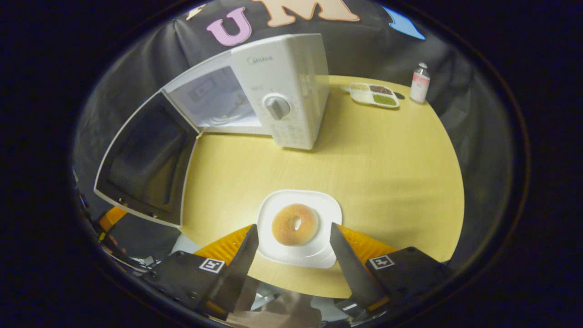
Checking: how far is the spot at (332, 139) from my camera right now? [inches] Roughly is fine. Roughly 12 inches.
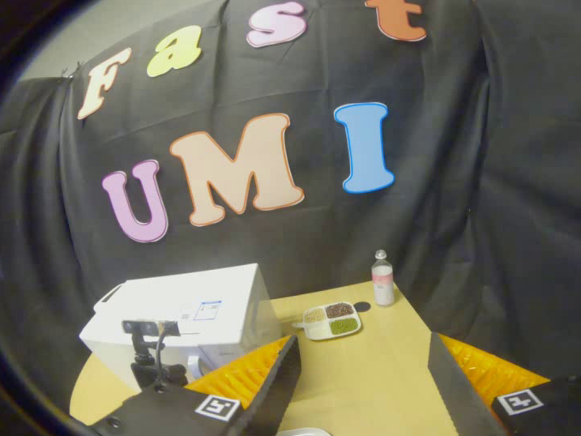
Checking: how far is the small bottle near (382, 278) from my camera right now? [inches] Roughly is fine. Roughly 26 inches.
